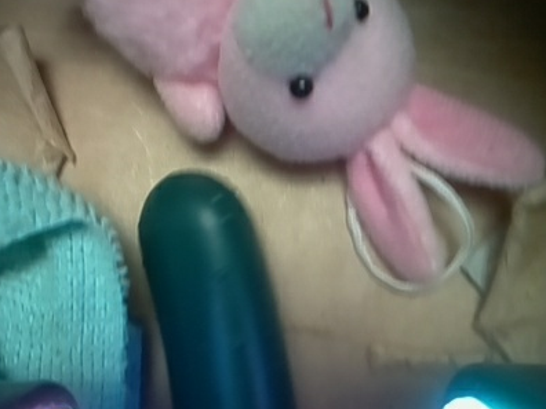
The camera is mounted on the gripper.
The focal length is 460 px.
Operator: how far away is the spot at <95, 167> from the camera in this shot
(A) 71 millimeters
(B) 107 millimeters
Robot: B
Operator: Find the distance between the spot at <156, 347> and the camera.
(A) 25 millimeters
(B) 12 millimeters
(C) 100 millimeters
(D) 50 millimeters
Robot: C
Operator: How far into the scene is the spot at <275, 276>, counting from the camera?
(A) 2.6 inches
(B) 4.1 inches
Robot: B
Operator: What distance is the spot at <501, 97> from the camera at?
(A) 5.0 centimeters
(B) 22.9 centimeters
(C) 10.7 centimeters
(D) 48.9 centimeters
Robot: C
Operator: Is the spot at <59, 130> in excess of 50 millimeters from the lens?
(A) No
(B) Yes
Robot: B
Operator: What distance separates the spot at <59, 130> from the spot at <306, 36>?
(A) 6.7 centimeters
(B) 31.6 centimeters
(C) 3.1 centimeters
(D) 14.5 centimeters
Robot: A
